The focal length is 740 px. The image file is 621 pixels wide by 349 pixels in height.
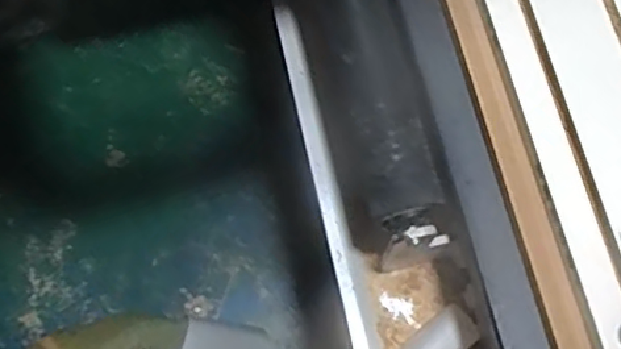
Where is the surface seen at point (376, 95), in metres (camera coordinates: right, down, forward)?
(0.045, -0.054, 0.502)

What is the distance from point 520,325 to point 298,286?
0.93 m

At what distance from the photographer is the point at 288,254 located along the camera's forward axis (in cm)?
140.3

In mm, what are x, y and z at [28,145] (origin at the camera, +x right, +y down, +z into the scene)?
(-569, -60, 1509)

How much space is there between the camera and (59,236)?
1.47m

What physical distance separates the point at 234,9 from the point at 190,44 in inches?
5.20

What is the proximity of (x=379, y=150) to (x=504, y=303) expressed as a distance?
0.13m

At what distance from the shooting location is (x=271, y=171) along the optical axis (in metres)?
1.45

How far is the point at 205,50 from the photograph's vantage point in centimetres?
149.6

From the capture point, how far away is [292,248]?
1.40 metres

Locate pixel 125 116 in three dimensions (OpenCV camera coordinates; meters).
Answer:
(-0.379, -0.120, 1.527)

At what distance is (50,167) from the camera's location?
4.932 feet

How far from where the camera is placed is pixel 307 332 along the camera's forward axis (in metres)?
1.35

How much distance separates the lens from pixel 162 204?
1.49 m

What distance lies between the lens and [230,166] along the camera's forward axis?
4.861ft

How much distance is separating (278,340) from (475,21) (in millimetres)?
945

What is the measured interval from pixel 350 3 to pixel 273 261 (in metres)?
0.94

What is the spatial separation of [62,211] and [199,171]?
10.93 inches
